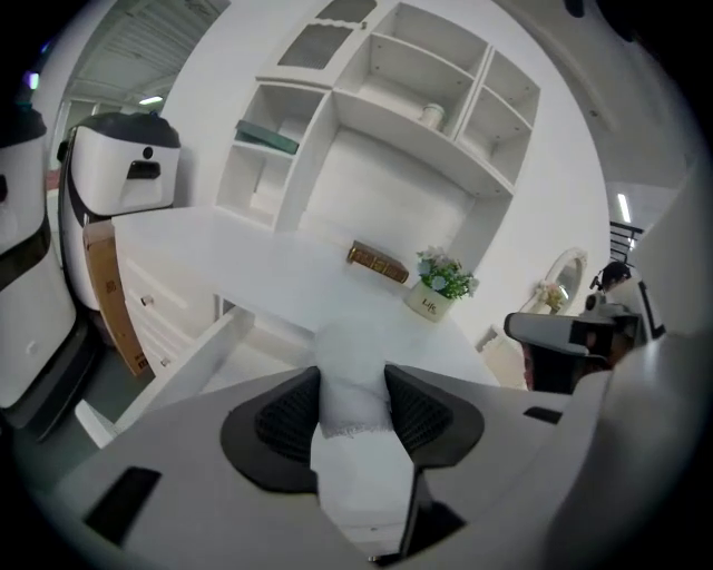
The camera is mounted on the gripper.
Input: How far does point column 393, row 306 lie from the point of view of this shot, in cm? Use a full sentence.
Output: From where the picture was taken, point column 393, row 306 is about 42.4 centimetres away.
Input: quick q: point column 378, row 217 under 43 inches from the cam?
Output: Yes.
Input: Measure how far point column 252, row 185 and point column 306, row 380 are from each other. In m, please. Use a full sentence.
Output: From point column 252, row 185 to point column 306, row 380 it is 0.863 metres.
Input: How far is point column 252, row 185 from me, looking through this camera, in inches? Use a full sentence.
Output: From where the picture was taken, point column 252, row 185 is about 24.7 inches away.
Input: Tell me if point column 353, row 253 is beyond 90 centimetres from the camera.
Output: No.
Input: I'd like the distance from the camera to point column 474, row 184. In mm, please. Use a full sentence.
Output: Point column 474, row 184 appears at a camera distance of 530 millimetres.
